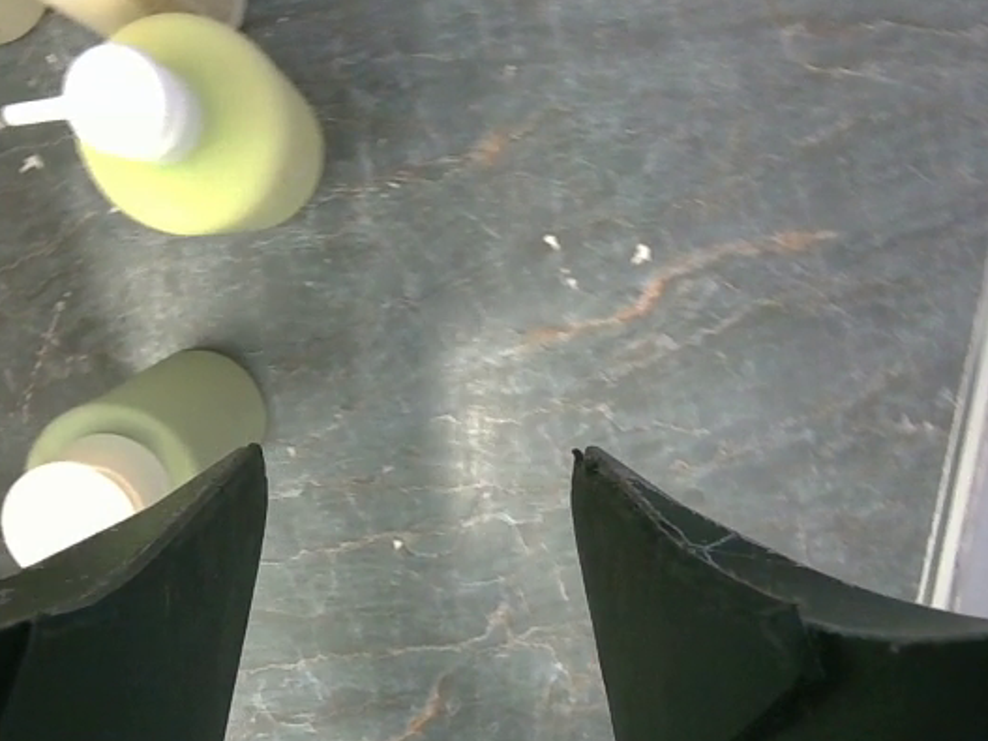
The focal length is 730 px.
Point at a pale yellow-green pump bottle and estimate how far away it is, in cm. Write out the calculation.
Location: (197, 137)
Opposite edges: (117, 204), (244, 37)
Size in the image = √((244 − 117)² + (204 − 37)²) = 210 px
Real size ≈ 7.4 cm
Depth = focal length × real size ÷ size in the image = 730 × 7.4 ÷ 210 = 25.7 cm
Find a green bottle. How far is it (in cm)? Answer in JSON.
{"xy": [115, 453], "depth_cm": 25.7}
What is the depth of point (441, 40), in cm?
35.7
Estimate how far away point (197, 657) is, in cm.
10.5
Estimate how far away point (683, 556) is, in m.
0.09
